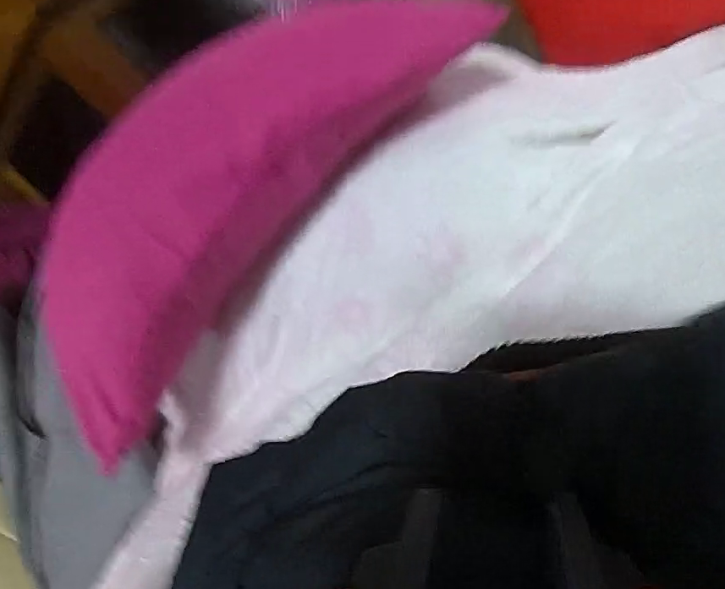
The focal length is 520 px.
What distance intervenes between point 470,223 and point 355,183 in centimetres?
8.3

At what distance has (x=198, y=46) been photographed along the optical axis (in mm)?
693

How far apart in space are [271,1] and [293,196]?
1.745 feet

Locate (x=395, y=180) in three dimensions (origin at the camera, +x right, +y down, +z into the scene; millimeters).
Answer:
(20, -76, 342)

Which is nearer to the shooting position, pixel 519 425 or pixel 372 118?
pixel 519 425

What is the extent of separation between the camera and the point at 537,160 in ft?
1.091

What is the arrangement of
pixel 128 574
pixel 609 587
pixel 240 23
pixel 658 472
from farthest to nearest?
pixel 240 23 → pixel 128 574 → pixel 658 472 → pixel 609 587

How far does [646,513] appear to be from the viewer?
98 mm

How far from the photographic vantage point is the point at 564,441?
123 mm

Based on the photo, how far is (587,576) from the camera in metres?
0.071

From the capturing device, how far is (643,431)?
0.109 metres

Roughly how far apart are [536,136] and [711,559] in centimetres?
29.6

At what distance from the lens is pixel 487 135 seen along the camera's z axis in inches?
13.05

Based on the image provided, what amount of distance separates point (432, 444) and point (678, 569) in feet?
0.248

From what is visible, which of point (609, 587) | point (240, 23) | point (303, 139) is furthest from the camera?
point (240, 23)

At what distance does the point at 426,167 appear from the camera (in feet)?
1.109

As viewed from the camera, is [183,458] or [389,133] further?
[183,458]

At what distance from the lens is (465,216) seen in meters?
0.331

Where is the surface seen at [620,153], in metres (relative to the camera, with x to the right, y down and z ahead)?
(0.153, -0.092, 0.286)

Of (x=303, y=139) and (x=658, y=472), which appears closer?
(x=658, y=472)

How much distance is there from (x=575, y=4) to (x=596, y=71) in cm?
11.0

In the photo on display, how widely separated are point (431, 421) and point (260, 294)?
0.838 feet

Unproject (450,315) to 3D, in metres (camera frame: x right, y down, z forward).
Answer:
(0.055, 0.013, 0.322)
